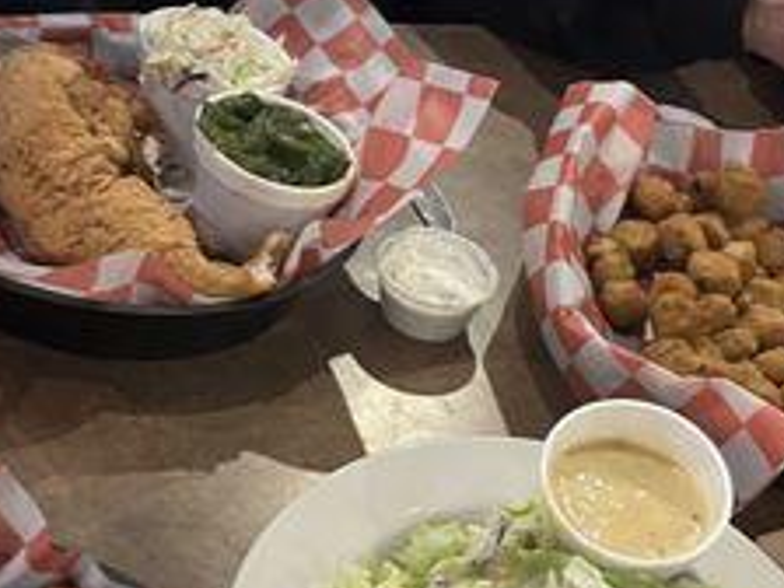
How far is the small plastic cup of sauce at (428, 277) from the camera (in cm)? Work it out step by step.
Endpoints: (375, 282), (499, 282)
Real span ≈ 5.8 cm
Apparent span = 499 - 375 = 124 px
Focal length ≈ 1350 px
Depth = focal length * real span / apparent span = 1350 * 5.8 / 124 = 63.1 cm
